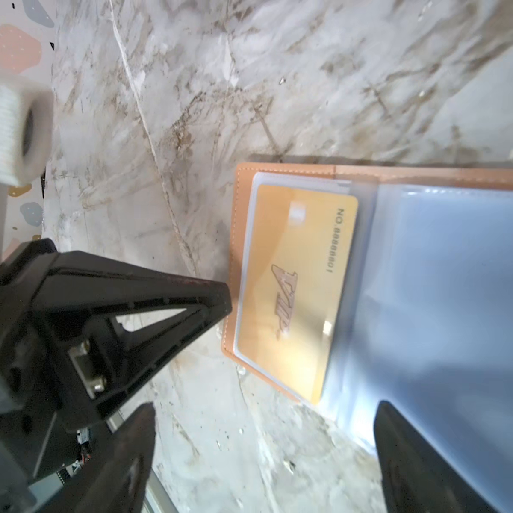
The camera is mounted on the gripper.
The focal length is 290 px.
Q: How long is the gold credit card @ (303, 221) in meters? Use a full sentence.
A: A ruler laid along the gold credit card @ (303, 221) would read about 0.087 m.
